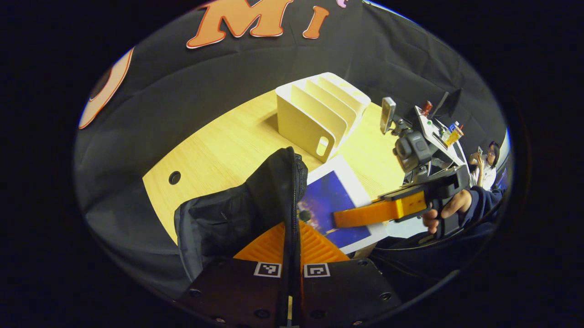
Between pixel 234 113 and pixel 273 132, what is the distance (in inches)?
8.93

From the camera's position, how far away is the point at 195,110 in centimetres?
41.9

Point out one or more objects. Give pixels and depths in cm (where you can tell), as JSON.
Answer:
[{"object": "stand", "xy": [413, 148]}, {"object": "blue-covered book", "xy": [326, 205]}, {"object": "wooden table", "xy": [228, 146], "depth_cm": 46.6}, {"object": "black schoolbag", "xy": [237, 214], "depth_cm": 30.4}, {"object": "seated person", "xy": [486, 164]}, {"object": "white bookshelf", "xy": [319, 114], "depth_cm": 42.5}]

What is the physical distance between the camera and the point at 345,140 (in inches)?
20.46

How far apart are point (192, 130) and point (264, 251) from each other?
59.2 cm

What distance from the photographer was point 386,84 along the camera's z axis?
0.750m

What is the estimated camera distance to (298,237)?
102 mm

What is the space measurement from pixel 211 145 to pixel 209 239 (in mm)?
360

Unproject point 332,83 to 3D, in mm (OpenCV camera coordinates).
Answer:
(177, -393, 485)

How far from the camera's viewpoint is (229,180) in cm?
39.5

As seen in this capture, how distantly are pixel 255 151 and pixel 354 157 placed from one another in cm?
34.0

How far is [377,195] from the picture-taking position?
1.317ft

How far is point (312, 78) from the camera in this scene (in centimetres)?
46.9

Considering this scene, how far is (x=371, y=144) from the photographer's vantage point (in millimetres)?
527

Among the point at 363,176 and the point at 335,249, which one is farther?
the point at 363,176

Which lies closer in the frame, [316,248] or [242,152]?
[316,248]

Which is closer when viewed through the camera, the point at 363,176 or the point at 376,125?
the point at 363,176

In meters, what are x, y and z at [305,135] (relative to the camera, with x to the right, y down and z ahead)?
(0.049, -0.107, 0.422)
